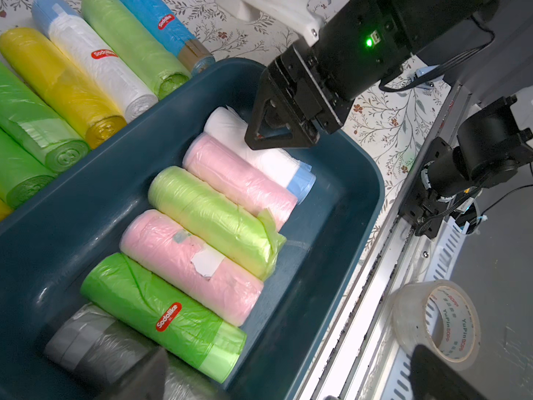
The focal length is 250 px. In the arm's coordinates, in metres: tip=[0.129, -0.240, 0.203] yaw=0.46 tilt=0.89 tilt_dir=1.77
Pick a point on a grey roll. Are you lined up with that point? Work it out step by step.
Grey roll: pixel (107, 350)
Where the gripper would land, going straight down: (237, 338)
Offset right in the image ~ -0.101 m
Offset up in the image ~ -0.007 m
Image right, in the arm's axes = (cos(yaw), sin(yaw)) = (cos(0.46), sin(0.46)) = (0.896, 0.444)
Image up, in the arm's axes = (-sin(yaw), cos(yaw)) = (-0.444, 0.896)
Move = offset right * image right + offset up * image up = -0.101 * (0.896, 0.444) + (-0.007) * (-0.444, 0.896) = (-0.087, -0.051) m
Goal = tip + move = (0.129, -0.240) + (-0.087, -0.051) = (0.042, -0.291) m
Length of the move = sqrt((-0.087)**2 + (-0.051)**2) = 0.101 m
Lined up (within 0.02 m)? 0.101 >= 0.02, so no
